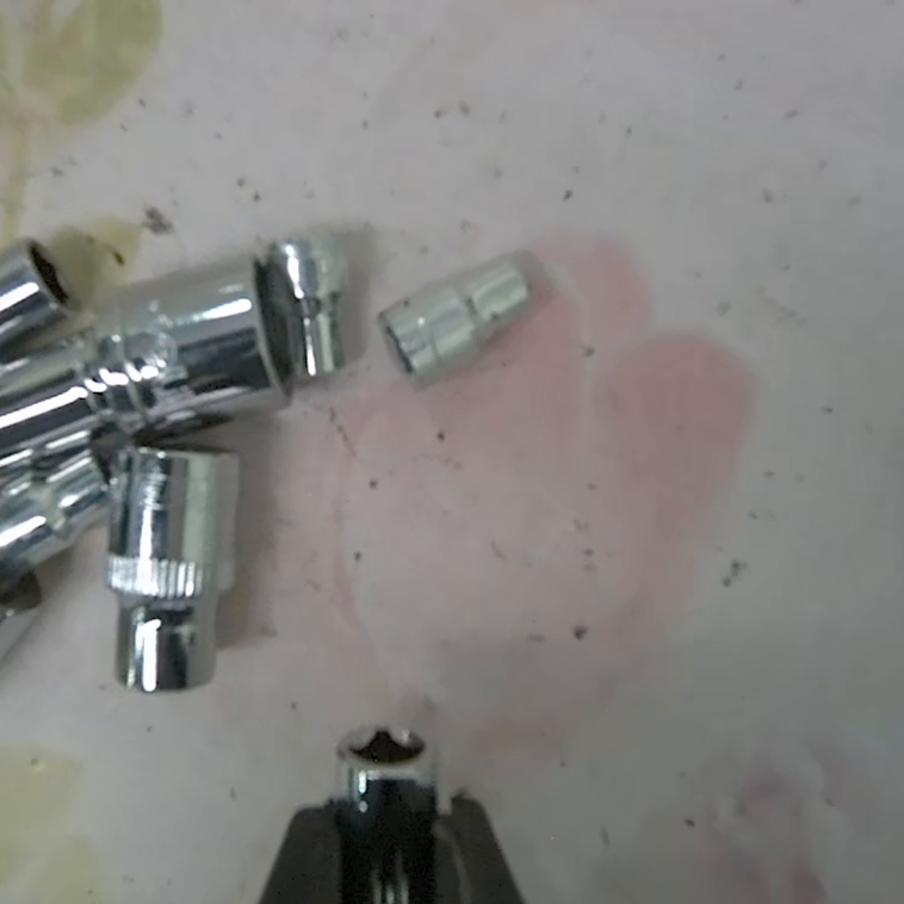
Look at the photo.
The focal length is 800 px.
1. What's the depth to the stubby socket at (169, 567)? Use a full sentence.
The estimated depth of the stubby socket at (169, 567) from the camera is 4.0 in.
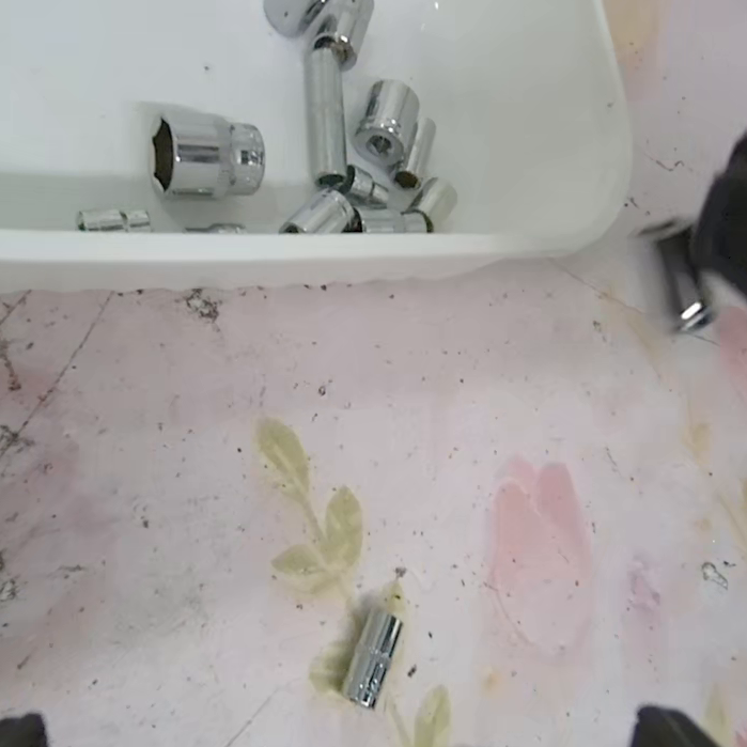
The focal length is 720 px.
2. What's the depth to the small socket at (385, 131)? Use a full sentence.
The estimated depth of the small socket at (385, 131) from the camera is 10.0 in.
